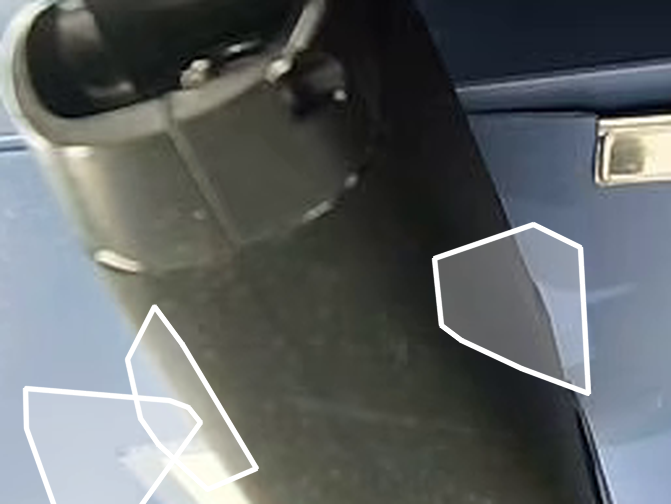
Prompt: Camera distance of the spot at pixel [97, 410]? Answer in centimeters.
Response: 12.6cm

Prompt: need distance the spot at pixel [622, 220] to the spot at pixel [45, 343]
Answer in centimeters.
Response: 7.7cm

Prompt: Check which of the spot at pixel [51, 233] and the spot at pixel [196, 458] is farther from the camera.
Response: the spot at pixel [196, 458]

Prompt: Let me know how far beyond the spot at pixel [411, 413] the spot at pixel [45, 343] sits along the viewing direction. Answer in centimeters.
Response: 5.1cm

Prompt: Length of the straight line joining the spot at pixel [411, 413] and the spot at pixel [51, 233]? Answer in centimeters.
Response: 5.6cm

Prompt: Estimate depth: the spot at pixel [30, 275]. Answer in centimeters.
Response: 10.8cm

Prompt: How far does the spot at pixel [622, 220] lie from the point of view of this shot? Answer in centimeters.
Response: 8.8cm

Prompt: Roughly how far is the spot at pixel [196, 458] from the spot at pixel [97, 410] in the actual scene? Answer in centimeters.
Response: 1.6cm

